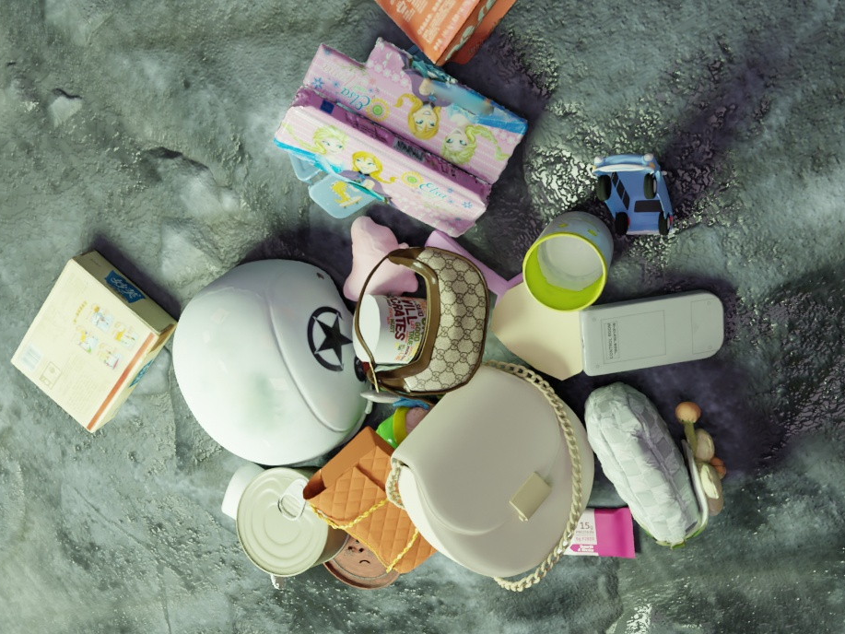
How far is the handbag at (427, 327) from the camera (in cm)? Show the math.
Endpoints: (421, 246), (421, 399)
Physical span ≈ 16.2 cm
Span in pixels = 399 - 246 = 153 px
Focal length ≈ 850 px
Distance = focal length * physical span / span in pixels = 850 * 16.2 / 153 = 90.0 cm
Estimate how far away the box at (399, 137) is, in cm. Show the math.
Endpoints: (295, 94), (488, 195)
Physical span ≈ 22.3 cm
Span in pixels = sqrt((488 - 295)^2 + (195 - 94)^2) = 218 px
Distance = focal length * physical span / span in pixels = 850 * 22.3 / 218 = 86.9 cm
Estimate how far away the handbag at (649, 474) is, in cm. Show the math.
Endpoints: (596, 388), (683, 543)
Physical span ≈ 19.3 cm
Span in pixels = sqrt((683 - 596)^2 + (543 - 388)^2) = 178 px
Distance = focal length * physical span / span in pixels = 850 * 19.3 / 178 = 92.2 cm
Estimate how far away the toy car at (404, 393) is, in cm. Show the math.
Endpoints: (369, 380), (444, 394)
Physical span ≈ 9.1 cm
Span in pixels = sqrt((444 - 369)^2 + (394 - 380)^2) = 76 px
Distance = focal length * physical span / span in pixels = 850 * 9.1 / 76 = 101.8 cm
